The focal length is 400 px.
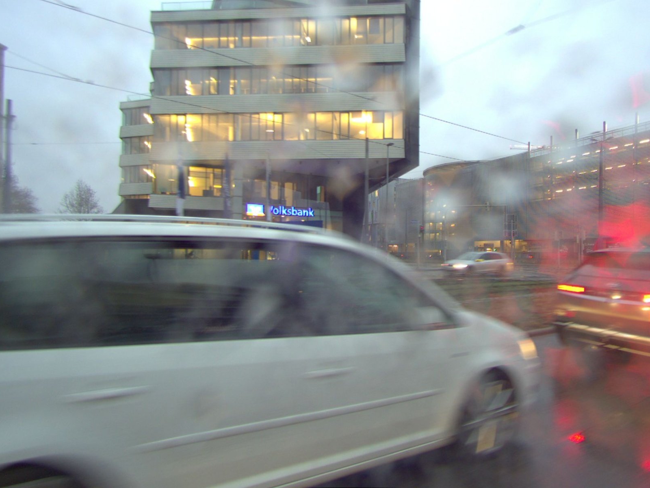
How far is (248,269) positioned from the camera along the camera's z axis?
2.23 m

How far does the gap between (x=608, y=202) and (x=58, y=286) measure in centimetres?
8680

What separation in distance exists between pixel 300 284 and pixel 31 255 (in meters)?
1.24

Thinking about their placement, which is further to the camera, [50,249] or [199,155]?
[199,155]

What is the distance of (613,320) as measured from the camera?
4.87 meters

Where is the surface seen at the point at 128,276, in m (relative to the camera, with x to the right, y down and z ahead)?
(-0.93, 0.15, 1.97)

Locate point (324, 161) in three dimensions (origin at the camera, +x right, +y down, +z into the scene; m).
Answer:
(0.01, -6.70, 34.04)

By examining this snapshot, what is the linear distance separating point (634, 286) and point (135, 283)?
558cm

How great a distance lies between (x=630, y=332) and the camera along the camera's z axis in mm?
4720

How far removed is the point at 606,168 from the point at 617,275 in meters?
82.2

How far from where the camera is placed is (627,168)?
67065mm

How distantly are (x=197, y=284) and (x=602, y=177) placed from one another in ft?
286

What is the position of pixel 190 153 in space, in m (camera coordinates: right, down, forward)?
(-10.84, -7.08, 33.36)

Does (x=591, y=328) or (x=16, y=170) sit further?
(x=591, y=328)

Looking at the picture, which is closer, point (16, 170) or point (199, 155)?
point (16, 170)

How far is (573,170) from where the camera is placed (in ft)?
248

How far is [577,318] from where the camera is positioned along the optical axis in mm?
5241

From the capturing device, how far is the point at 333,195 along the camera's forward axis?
140 ft

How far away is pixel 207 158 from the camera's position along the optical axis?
34076 millimetres

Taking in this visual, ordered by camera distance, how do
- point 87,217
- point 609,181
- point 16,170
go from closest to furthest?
point 16,170
point 87,217
point 609,181

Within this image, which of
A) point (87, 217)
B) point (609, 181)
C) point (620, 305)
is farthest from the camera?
point (609, 181)

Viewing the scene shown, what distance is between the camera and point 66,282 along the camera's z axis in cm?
182

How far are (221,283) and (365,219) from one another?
26.1 metres
